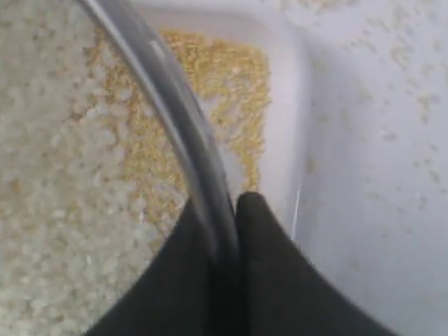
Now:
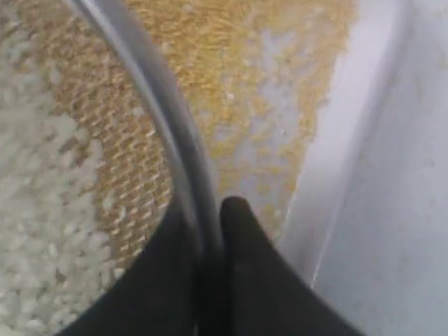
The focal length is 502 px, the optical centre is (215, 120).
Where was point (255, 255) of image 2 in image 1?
on the gripper
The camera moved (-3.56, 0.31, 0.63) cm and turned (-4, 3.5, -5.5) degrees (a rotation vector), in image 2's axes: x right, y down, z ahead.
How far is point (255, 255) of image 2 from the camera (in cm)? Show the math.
Match in image 1: it moves with the camera, so can't triangulate
Depth by eye ~ 9.6 cm
